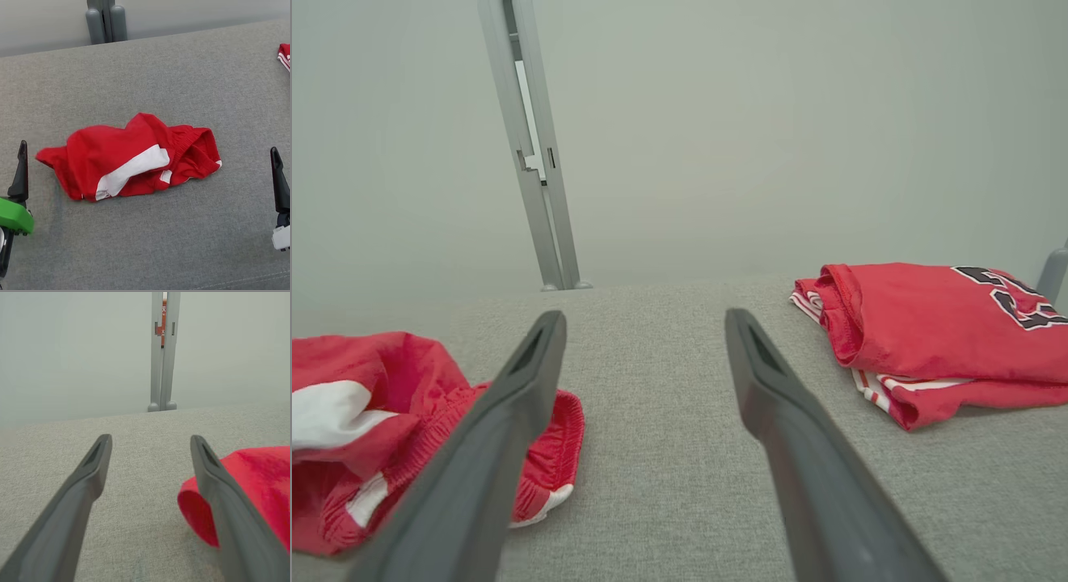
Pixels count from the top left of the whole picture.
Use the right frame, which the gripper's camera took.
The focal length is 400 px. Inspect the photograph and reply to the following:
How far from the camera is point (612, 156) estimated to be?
680 millimetres

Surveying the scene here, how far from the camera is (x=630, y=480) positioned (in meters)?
0.231

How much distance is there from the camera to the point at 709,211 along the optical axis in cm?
73.6

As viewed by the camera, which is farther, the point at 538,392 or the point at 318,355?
the point at 318,355

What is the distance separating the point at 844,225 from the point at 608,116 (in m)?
0.465

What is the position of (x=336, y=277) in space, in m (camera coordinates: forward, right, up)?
(0.734, -0.709, 0.029)

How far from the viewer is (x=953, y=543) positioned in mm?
205

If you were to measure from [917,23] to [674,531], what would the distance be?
771 millimetres

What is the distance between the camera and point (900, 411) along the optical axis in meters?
0.269

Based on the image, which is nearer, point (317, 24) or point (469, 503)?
point (469, 503)

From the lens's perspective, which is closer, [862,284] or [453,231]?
[862,284]

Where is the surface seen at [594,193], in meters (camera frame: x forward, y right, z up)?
(0.707, -0.154, 0.176)

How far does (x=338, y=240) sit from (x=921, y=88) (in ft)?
3.559

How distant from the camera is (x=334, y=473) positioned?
18.2 cm

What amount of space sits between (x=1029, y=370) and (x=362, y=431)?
408 millimetres

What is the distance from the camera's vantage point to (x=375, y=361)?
20.6 centimetres

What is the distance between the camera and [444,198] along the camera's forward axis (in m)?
0.685
